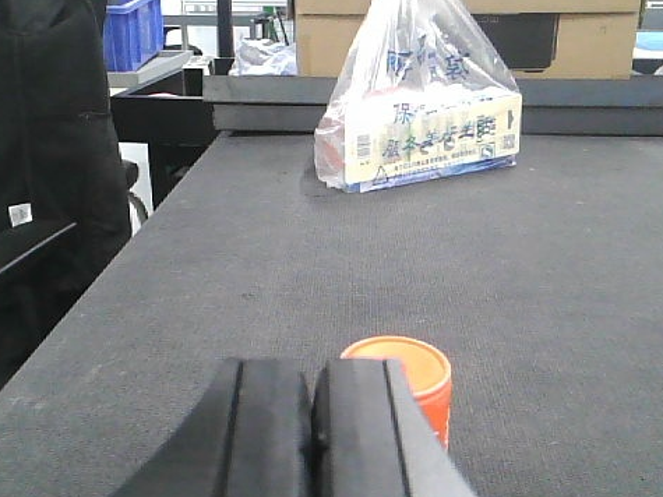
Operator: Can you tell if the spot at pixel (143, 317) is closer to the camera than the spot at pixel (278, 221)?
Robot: yes
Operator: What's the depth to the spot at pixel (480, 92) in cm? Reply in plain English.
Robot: The estimated depth of the spot at pixel (480, 92) from the camera is 74.8 cm.
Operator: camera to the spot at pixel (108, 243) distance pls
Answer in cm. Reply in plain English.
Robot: The distance between the lens and the spot at pixel (108, 243) is 100.3 cm.
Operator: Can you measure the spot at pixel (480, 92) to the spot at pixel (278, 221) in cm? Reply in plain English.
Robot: The spot at pixel (278, 221) lies at a distance from the spot at pixel (480, 92) of about 27.6 cm.
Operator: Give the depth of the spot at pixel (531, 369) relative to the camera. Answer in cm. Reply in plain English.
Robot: The camera sees the spot at pixel (531, 369) at a depth of 41.8 cm.
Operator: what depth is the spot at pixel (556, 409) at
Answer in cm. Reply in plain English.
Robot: In camera coordinates, the spot at pixel (556, 409) has a depth of 38.2 cm.
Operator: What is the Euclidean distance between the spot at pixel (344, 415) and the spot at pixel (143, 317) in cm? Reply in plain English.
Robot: The segment joining the spot at pixel (344, 415) and the spot at pixel (143, 317) has a length of 40.4 cm.
